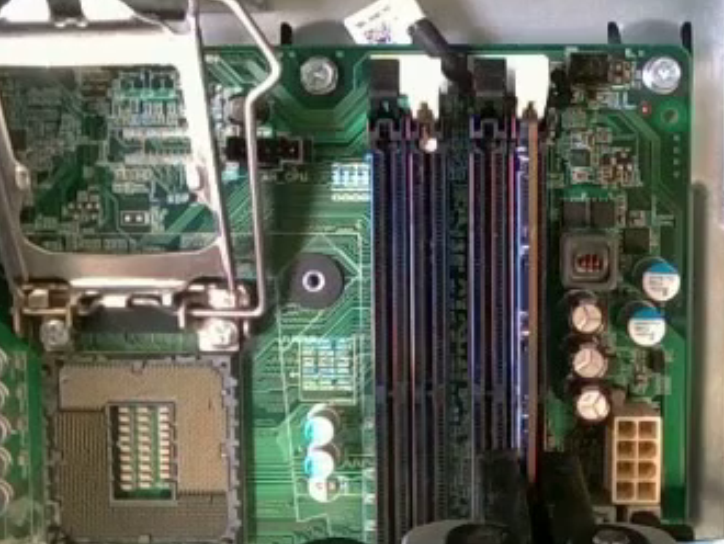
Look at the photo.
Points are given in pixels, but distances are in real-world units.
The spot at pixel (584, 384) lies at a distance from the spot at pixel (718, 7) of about 8.8 centimeters.
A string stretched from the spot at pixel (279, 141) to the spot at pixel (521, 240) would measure 5.2 centimeters.
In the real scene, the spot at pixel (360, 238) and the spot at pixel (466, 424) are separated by 4.5 centimeters, point to point.
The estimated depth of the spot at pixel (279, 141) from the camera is 17.8 centimeters.
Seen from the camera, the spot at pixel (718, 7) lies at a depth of 18.0 centimeters.
